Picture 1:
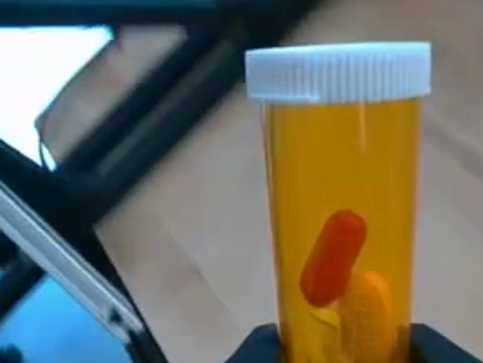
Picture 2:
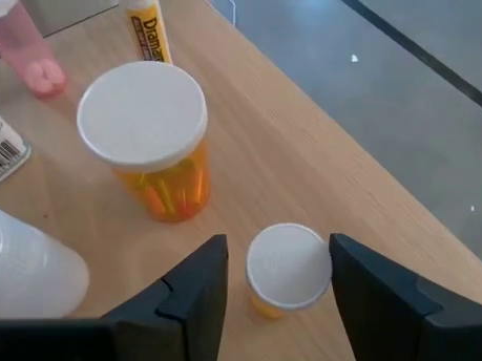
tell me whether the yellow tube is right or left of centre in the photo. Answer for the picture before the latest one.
Right

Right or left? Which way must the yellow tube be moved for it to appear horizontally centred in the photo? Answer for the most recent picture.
Right

